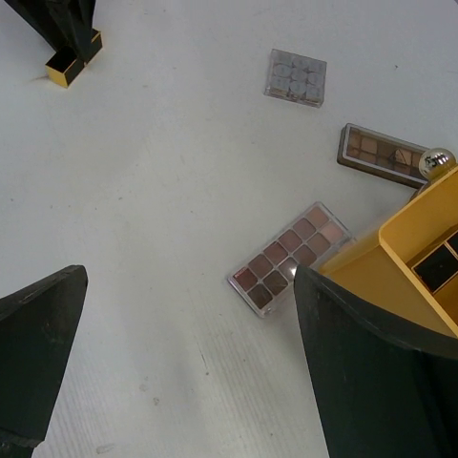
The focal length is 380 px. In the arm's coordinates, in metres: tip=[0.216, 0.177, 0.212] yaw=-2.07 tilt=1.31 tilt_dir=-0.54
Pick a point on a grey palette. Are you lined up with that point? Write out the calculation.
Grey palette: at (297, 76)
Going straight down, the gripper lands at: (165, 342)
Offset right in the picture ≈ 0.139 m
Offset up in the picture ≈ 0.308 m
Picture right, in the arm's axes = (cos(yaw), sin(yaw)) = (cos(-2.07), sin(-2.07)) = (-0.479, -0.878)
Picture up, in the arm's axes = (-sin(yaw), cos(yaw)) = (0.878, -0.479)
Move = offset right · picture right + offset up · picture up = 0.139 · (-0.479, -0.878) + 0.308 · (0.878, -0.479) = (0.204, -0.270) m
Target = tip + move = (0.216, 0.177) + (0.204, -0.270) = (0.420, -0.093) m
Length of the move = √(0.204² + (-0.270)²) = 0.338 m
Lined up (within 0.02 m)? 0.338 ≥ 0.02, so no
